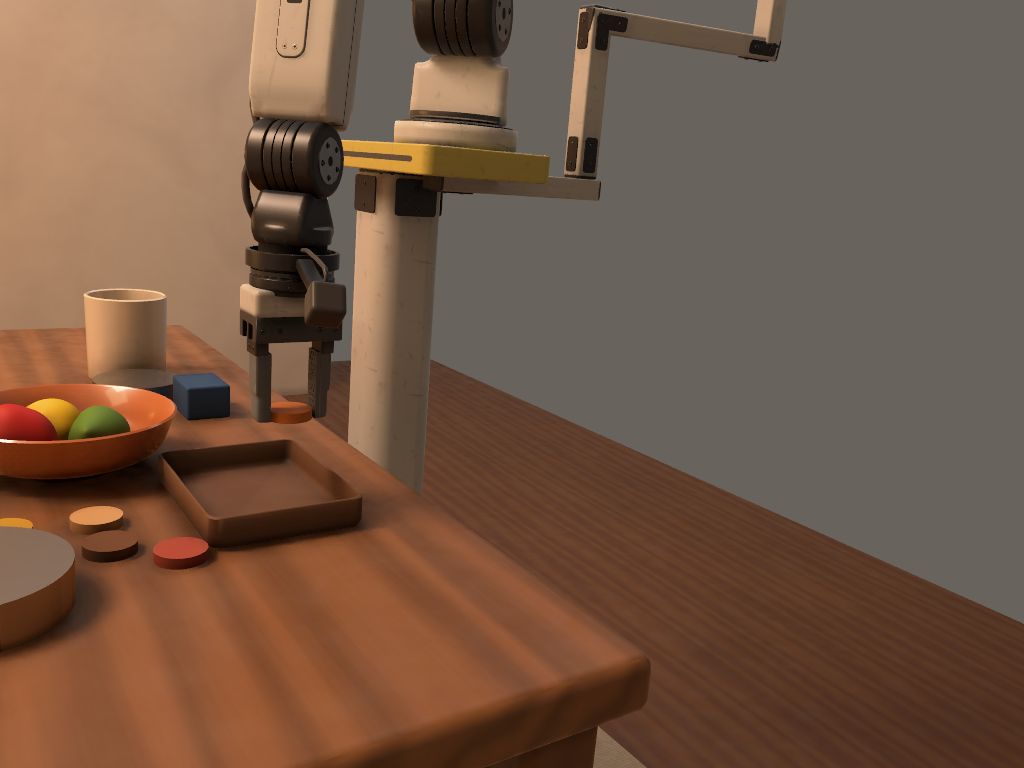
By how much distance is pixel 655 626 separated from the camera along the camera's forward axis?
2.06m

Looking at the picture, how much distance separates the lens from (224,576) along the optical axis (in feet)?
1.96

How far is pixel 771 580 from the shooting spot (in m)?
2.35

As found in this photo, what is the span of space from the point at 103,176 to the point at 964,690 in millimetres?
3058

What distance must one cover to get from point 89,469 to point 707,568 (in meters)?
1.95

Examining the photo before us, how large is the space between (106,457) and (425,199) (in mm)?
510

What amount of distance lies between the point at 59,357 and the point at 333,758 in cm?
89.2

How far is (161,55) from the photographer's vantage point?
3.17 metres

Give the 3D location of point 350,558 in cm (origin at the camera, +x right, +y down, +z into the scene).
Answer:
(-11.6, 12.6, 64.0)

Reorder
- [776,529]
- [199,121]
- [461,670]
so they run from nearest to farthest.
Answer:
[461,670], [776,529], [199,121]

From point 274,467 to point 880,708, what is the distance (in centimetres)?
150.8

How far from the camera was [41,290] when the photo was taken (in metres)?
3.13

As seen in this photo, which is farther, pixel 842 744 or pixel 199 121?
pixel 199 121

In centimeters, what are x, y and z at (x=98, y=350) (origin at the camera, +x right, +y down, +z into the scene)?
(-47.5, -3.8, 102.1)

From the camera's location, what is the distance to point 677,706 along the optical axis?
175.3cm

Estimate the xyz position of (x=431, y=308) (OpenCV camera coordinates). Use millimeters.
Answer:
(-102, -95, 1123)

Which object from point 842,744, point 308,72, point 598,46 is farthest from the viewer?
point 842,744

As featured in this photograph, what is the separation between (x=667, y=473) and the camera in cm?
314.9

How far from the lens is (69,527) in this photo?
2.140 feet

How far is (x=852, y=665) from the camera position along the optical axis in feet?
6.43

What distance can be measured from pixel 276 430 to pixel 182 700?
0.48m

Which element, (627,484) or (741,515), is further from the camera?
(627,484)

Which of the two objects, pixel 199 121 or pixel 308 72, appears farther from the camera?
pixel 199 121
